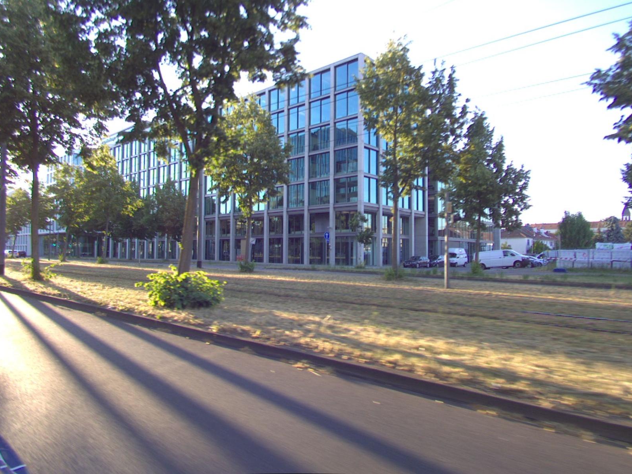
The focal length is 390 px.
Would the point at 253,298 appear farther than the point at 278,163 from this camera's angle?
No

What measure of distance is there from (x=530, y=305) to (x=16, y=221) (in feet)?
213

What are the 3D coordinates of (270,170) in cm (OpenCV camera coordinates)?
(-251, -359, 2170)

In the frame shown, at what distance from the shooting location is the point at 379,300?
9.98m

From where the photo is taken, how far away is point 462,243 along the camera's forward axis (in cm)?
6736

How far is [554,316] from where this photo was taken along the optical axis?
7856 millimetres

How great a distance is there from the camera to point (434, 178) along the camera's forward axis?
1628cm

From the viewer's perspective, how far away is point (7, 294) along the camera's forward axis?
41.0 ft

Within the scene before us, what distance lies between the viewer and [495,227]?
86.7 feet

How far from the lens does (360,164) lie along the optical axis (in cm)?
4656

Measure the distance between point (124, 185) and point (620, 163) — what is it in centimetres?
3764

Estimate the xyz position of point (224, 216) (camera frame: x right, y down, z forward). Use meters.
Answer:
(-14.48, -3.15, 61.88)

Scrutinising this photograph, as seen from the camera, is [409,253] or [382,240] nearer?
[382,240]

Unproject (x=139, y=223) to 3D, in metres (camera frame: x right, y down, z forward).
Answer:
(-26.00, -1.89, 56.88)

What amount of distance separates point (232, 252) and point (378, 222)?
78.1 feet

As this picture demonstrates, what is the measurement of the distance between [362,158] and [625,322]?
40.8 m

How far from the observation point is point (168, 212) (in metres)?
51.9

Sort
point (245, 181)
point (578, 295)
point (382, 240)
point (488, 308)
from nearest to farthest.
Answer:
point (488, 308)
point (578, 295)
point (245, 181)
point (382, 240)

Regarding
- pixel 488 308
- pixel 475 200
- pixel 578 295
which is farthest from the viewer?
pixel 475 200

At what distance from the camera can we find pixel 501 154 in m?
27.3

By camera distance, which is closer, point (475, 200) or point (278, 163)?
point (278, 163)

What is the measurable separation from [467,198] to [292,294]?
1921cm

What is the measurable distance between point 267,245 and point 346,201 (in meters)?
14.3
